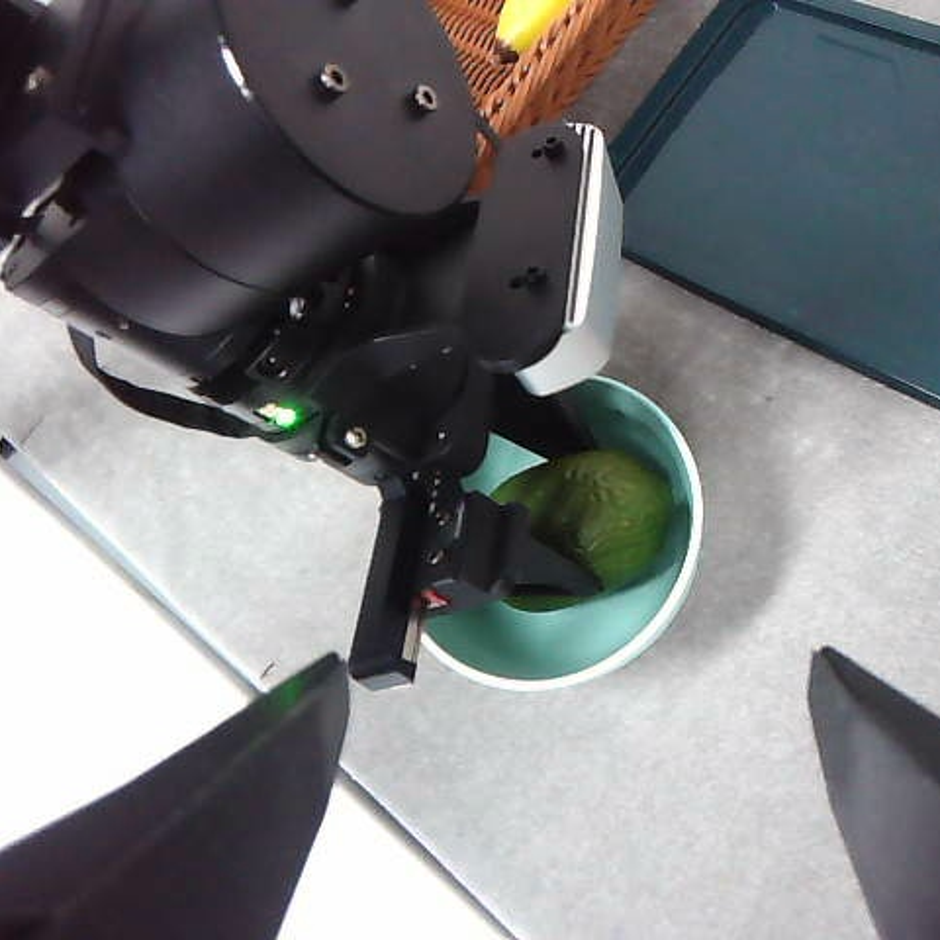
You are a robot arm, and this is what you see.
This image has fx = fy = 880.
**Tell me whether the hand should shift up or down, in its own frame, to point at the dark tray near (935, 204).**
In the end effector's frame, the vertical direction toward the dark tray near (935, 204) is up.

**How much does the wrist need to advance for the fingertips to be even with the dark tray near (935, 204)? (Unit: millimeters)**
285 millimeters ahead.

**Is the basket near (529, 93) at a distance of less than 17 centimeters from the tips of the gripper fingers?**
nope

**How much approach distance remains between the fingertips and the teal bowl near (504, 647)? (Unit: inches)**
7.1 inches.

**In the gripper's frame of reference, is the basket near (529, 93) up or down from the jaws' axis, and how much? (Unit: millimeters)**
The up/down move of the end effector in its own frame that lines it up with the basket near (529, 93) is 85 millimeters up.

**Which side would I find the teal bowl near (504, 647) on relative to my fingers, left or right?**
Looks like left.

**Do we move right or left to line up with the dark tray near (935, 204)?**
Right, as far as I can tell.

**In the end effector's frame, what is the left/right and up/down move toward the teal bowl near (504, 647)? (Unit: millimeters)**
It's 28 millimeters to the left and 111 millimeters down.

